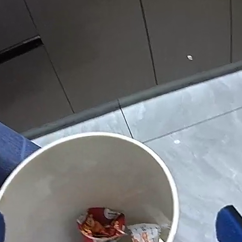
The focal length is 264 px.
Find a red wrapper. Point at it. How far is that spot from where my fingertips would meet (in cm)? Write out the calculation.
Where the fingertips would meet: pixel (113, 207), depth ≈ 12.9 cm
Red wrapper: pixel (101, 225), depth ≈ 40.0 cm
Forward = object depth - fingertip depth = 40.0 - 12.9 = 27.1 cm
Right of the fingertips ≈ -1.7 cm
Down from the fingertips ≈ 10.6 cm
Straight-line distance = √(forward² + right² + down²) = √(27.1² + (-1.7)² + 10.6²) = 29.1 cm
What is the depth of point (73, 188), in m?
0.358
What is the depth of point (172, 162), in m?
0.817
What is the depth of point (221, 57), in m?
0.960
